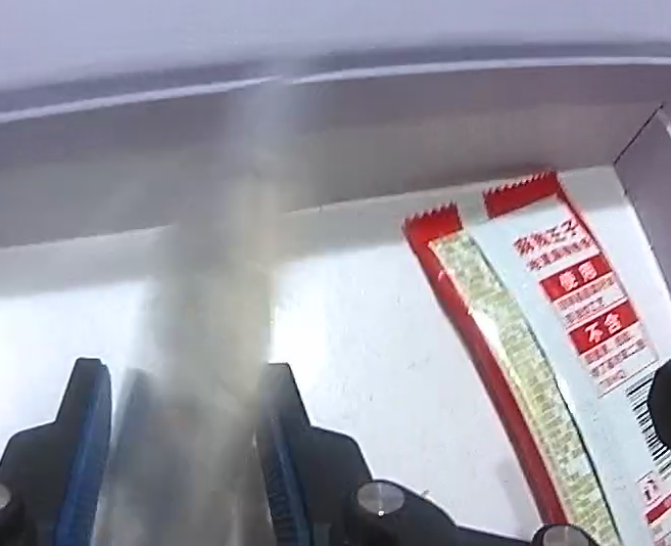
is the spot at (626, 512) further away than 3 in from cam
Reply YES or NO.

YES

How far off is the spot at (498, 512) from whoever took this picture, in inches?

around 6.0 in

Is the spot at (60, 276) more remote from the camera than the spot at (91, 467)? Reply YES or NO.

YES

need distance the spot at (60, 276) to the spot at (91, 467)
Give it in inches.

around 3.2 in

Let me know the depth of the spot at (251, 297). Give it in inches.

around 6.4 in

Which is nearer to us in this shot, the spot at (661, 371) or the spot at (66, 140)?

the spot at (661, 371)

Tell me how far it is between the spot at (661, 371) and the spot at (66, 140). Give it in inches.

around 5.1 in

